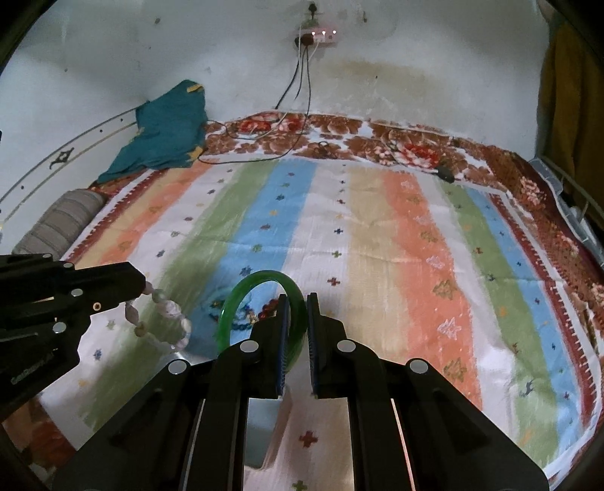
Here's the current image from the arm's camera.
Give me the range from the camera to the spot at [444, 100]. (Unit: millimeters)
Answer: 701 mm
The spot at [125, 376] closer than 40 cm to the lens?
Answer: yes
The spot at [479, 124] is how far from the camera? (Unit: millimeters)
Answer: 705 mm
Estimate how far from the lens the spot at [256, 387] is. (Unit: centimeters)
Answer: 6.3 cm
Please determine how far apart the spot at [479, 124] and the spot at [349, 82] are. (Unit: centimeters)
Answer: 62.3 cm
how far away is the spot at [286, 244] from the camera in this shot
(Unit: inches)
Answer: 16.5 in
